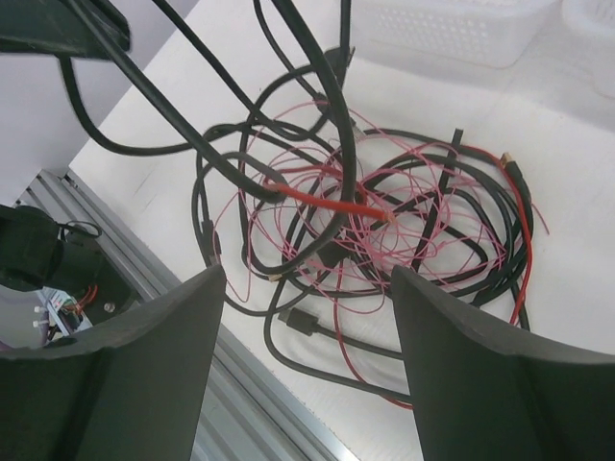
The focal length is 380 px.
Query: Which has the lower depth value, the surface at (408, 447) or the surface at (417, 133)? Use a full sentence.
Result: In this photo, of the surface at (408, 447) and the surface at (417, 133), the one closer to the camera is the surface at (408, 447).
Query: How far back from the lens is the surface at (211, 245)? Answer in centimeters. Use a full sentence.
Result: From the lens, the surface at (211, 245) is about 45.7 cm away.
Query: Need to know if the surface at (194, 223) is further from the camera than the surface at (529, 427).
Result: yes
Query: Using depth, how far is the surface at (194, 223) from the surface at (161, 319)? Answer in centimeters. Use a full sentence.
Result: In the real scene, the surface at (194, 223) and the surface at (161, 319) are separated by 41.1 cm, point to point.
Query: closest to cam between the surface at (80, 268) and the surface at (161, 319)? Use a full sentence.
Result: Of the surface at (80, 268) and the surface at (161, 319), nearest the camera position is the surface at (161, 319).
